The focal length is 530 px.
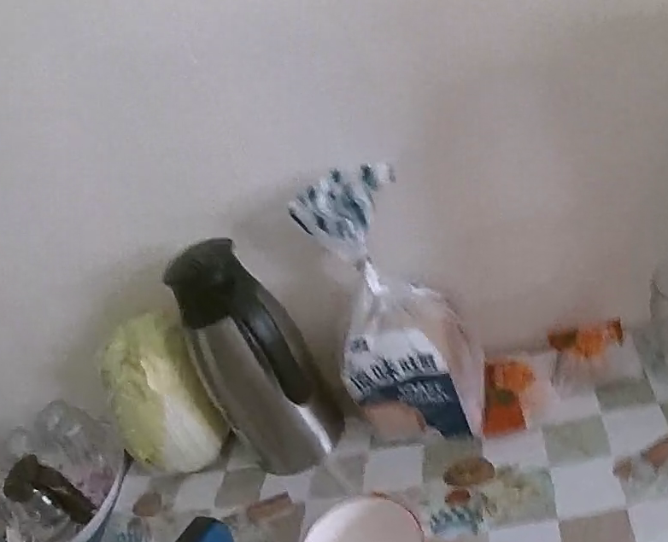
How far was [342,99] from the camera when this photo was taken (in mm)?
514

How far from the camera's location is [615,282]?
0.546 meters

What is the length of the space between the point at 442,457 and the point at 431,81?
0.393 metres

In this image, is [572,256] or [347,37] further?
[572,256]

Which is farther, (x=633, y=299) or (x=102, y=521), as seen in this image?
(x=102, y=521)

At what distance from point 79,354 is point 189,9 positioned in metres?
0.524

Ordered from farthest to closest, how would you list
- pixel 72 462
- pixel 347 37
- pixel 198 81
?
pixel 72 462 → pixel 198 81 → pixel 347 37

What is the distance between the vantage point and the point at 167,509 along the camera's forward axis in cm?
61.8

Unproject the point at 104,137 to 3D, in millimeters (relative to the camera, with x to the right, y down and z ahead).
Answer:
(-279, -167, 577)

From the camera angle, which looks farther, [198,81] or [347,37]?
[198,81]

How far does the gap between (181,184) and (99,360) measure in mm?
232

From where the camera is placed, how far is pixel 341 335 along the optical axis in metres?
0.609

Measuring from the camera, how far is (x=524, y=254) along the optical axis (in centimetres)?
55.5

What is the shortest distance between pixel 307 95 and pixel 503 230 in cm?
25.3

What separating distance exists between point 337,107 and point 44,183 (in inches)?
15.91

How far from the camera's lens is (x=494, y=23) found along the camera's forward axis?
0.448 m

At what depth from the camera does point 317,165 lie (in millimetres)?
552

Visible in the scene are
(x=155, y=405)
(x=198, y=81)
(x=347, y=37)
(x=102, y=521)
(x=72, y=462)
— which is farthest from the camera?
(x=72, y=462)

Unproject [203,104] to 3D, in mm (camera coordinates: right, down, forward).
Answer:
(-146, -182, 540)

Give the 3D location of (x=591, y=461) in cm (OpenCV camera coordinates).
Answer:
(25.2, 18.6, 44.8)

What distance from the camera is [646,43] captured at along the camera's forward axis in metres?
0.419

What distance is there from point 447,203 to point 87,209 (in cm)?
44.6

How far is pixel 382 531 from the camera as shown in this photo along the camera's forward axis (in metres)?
0.435
